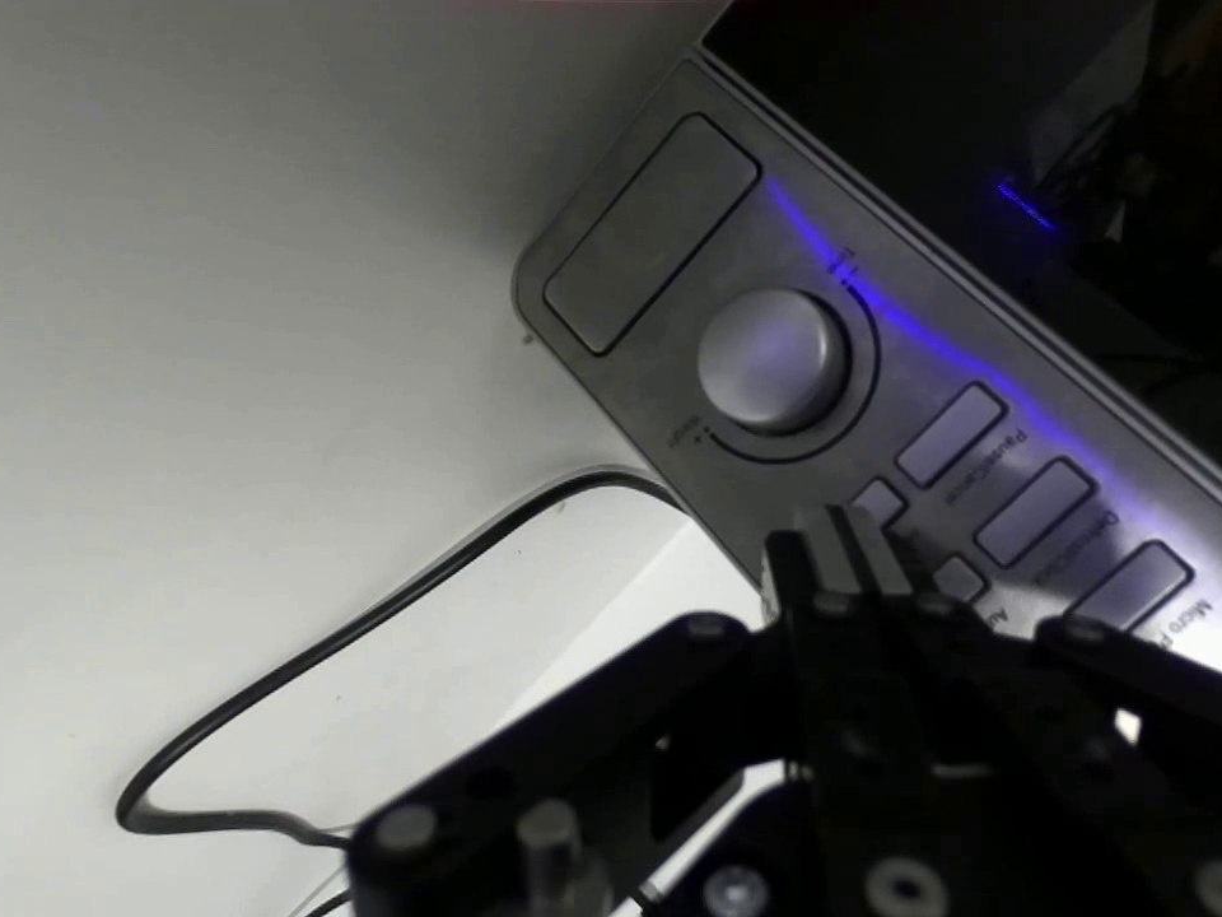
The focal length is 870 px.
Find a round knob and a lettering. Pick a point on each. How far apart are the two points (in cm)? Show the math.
Round knob: pixel (774, 339), depth: about 18.6 cm
Lettering: pixel (996, 456), depth: about 17.2 cm
Gap across the image: about 4.9 cm
Depth gap = 18.6 - 17.2 = 1.4 cm
Straight-line distance = sqrt(gap across the image^2 + depth gap^2) = sqrt(4.9^2 + 1.4^2) = 5.1 cm
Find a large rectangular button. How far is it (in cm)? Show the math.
Pixel: (695, 176)
Edges: (568, 324), (727, 139)
Size in the image = sqrt((727 - 568)^2 + (324 - 139)^2) = 244 px
Actual size: about 5.9 cm
Distance from the camera = focal length * actual size / size in the image = 870 * 5.9 / 244 = 21.0 cm
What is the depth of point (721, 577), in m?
0.538
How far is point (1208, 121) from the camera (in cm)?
16.4
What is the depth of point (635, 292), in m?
0.212
